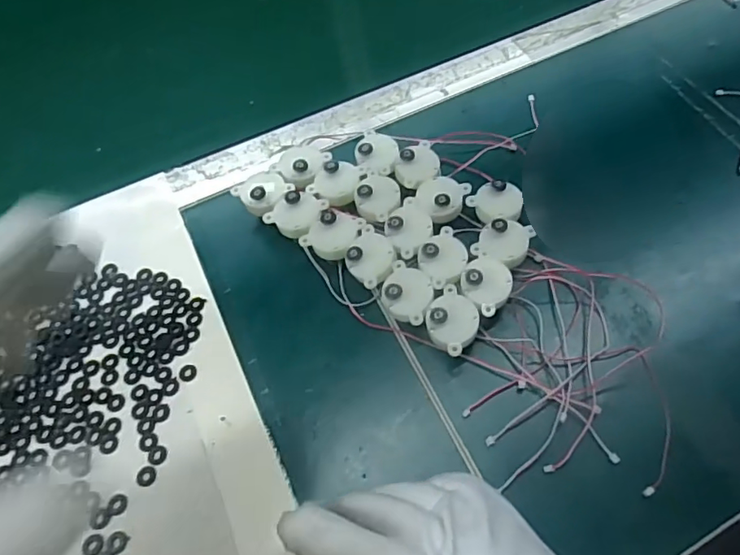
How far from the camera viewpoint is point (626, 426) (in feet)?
1.017

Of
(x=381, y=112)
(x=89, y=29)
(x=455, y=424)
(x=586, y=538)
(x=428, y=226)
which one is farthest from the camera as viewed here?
(x=89, y=29)

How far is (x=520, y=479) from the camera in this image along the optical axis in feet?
0.996

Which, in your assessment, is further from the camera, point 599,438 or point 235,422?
point 235,422

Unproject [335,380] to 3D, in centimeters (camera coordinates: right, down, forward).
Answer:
(-2.0, 6.3, 34.6)

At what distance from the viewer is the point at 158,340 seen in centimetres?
37.1

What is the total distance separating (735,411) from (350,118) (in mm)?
341

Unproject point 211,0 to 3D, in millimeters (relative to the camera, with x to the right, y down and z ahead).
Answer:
(-297, -528, 1032)

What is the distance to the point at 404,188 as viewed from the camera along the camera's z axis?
37.6 centimetres

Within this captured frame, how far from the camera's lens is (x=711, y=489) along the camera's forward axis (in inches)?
11.46

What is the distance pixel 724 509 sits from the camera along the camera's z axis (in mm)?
283

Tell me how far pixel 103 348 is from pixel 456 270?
233mm

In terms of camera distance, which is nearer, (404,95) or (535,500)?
(535,500)

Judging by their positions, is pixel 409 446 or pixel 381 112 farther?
pixel 381 112

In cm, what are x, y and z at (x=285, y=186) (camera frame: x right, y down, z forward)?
(-5.9, -6.5, 38.8)

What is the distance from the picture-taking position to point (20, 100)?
1.104m

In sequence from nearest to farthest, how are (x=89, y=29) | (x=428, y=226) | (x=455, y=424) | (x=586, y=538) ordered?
(x=586, y=538), (x=455, y=424), (x=428, y=226), (x=89, y=29)

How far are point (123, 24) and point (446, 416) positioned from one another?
101.8 cm

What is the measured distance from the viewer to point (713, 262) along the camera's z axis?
35.3cm

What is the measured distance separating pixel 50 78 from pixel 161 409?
3.367ft

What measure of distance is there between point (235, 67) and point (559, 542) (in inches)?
40.86

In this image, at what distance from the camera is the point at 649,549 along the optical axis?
280 millimetres

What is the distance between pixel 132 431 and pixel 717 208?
0.415m
